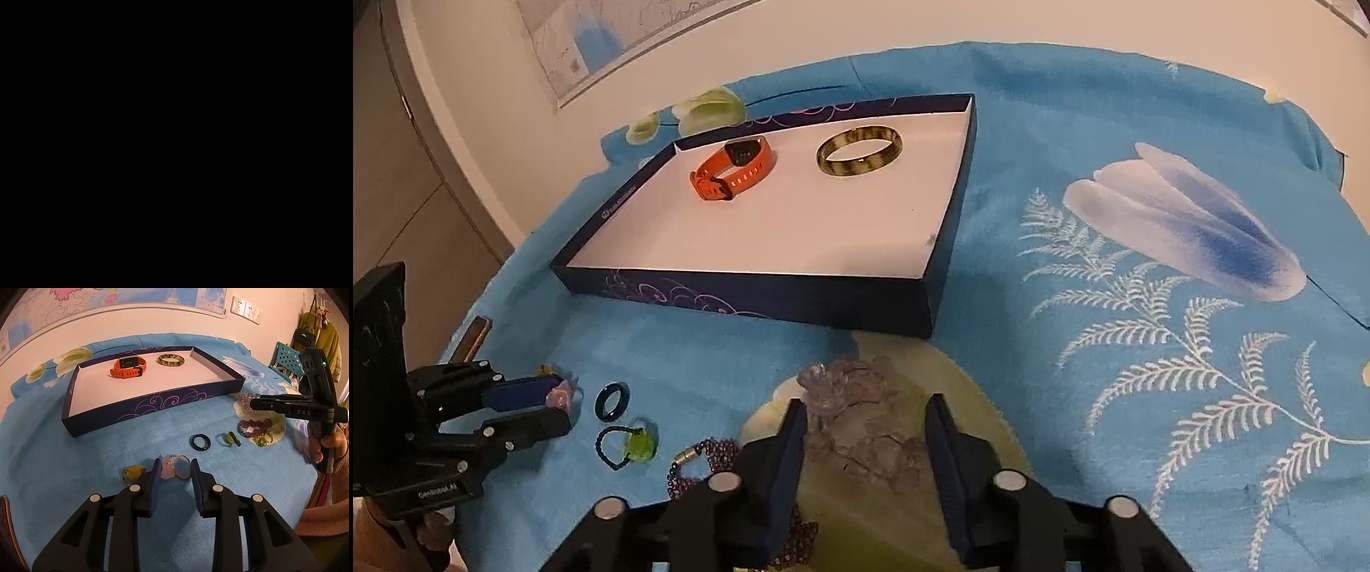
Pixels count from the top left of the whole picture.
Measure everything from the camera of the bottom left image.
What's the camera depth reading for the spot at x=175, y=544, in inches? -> About 3.2 inches
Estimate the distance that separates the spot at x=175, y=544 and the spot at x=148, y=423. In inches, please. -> About 5.2 inches
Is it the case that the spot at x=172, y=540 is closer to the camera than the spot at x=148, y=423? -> Yes
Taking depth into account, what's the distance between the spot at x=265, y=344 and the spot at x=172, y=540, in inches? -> About 38.9 inches
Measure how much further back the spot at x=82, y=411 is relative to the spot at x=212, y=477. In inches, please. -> About 2.7 inches
